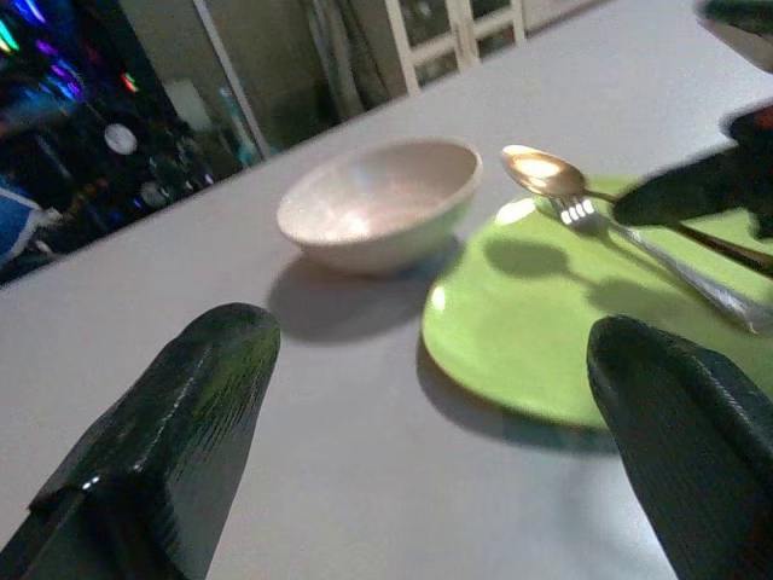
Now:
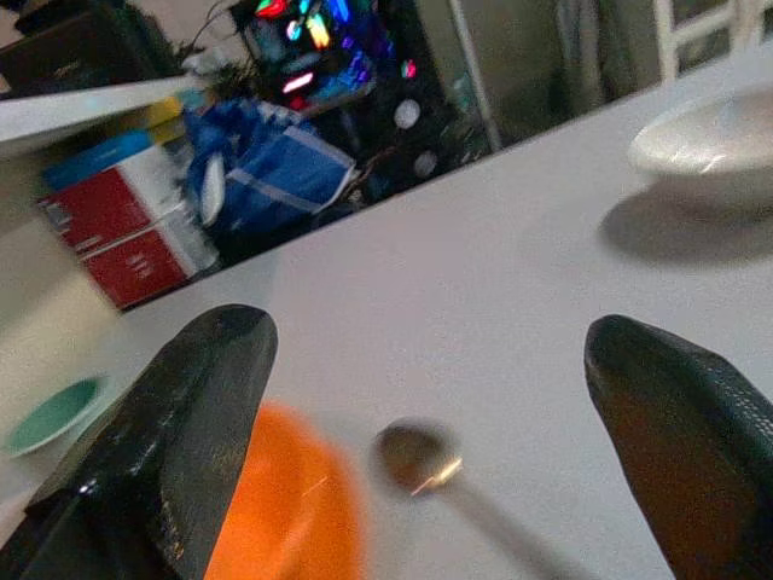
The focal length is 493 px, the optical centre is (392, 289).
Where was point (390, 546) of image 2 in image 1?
out of view
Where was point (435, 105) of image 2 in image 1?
[162, 127]
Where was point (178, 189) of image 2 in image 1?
out of view
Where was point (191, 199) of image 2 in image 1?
out of view
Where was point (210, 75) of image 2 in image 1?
out of view
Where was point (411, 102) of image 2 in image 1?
[119, 127]
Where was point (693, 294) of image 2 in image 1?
[334, 379]
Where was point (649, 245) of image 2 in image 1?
[311, 315]
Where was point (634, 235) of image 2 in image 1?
[302, 300]
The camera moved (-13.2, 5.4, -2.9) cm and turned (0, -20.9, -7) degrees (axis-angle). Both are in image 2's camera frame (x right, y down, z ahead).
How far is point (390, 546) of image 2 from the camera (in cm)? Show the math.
Match in image 1: out of view, so can't triangulate
Estimated depth ≈ 25.4 cm
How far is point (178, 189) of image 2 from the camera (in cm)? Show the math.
Match in image 1: out of view, so can't triangulate
Estimated depth ≈ 87.3 cm
